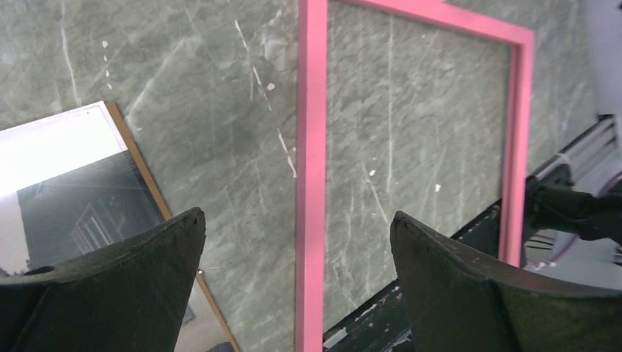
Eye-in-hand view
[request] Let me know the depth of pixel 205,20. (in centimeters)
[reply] approx. 25.5 centimeters
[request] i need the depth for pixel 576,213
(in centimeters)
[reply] approx. 43.2 centimeters
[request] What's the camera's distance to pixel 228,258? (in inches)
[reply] approx. 11.1 inches
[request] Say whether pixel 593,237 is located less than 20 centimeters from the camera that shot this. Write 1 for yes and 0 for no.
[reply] 0
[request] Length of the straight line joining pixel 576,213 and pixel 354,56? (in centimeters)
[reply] approx. 38.2 centimeters
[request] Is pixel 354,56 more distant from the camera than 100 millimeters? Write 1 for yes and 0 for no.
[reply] 1
